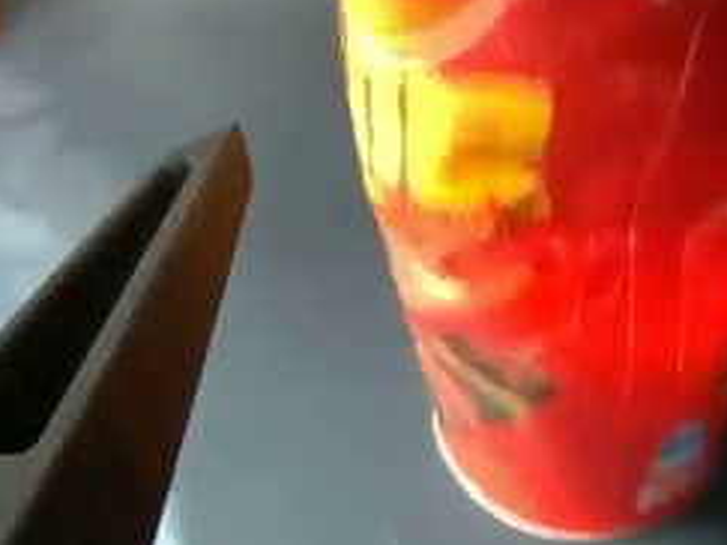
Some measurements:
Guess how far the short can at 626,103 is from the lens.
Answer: 9.7 centimeters.
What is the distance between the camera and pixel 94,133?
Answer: 29.0 centimeters, roughly.
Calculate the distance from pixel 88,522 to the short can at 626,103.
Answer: Close to 6.1 centimeters.
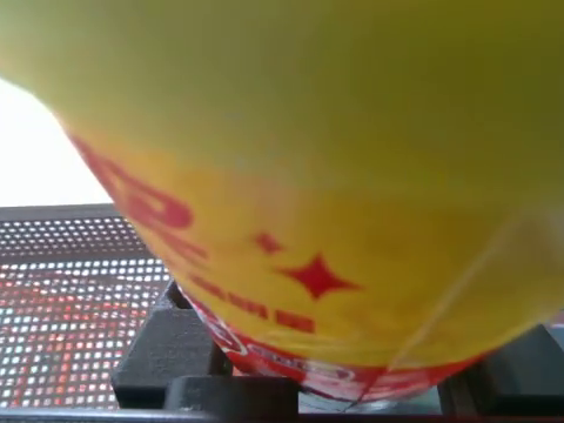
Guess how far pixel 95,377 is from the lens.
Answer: 42.0 centimeters.
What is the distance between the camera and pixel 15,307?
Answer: 45.1 centimeters, roughly.
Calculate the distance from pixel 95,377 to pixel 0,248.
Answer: Close to 18.8 centimeters.
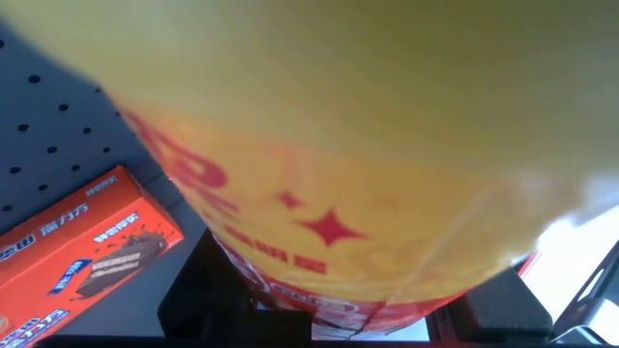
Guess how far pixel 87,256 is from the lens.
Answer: 23.7 centimeters.
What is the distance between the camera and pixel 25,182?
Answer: 20.8 centimeters, roughly.
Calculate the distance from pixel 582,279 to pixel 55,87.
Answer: Close to 62.2 centimeters.
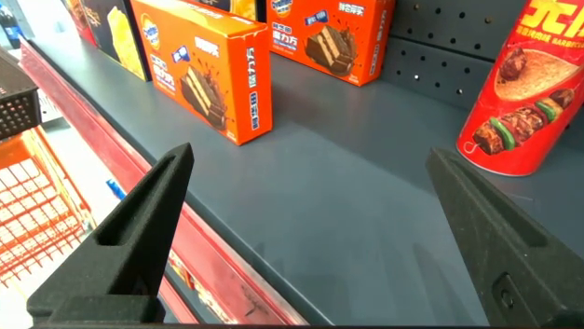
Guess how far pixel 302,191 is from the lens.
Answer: 25.2 centimeters.
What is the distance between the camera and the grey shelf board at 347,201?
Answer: 24.7 centimeters, roughly.
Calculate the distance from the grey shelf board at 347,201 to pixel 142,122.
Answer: Close to 21.9 centimeters.
